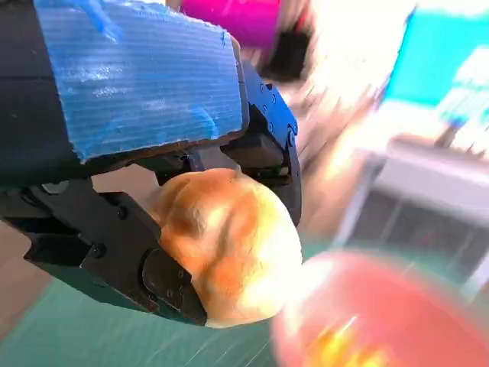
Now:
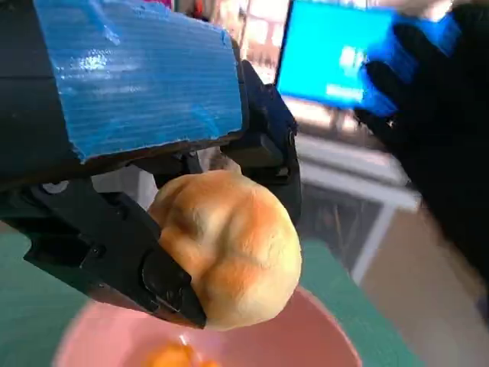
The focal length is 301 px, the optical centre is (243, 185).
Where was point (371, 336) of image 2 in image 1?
out of view
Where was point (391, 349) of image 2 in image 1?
out of view
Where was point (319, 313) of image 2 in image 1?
[455, 330]
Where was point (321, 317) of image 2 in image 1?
[457, 334]
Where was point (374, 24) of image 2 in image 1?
out of view
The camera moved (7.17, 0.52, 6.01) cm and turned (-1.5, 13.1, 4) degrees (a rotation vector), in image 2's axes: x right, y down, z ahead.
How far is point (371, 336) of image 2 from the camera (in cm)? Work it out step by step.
In image 1: out of view, so can't triangulate
Depth by eye: about 35.8 cm
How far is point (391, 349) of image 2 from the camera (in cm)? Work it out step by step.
In image 1: out of view, so can't triangulate
Depth by eye: about 34.7 cm
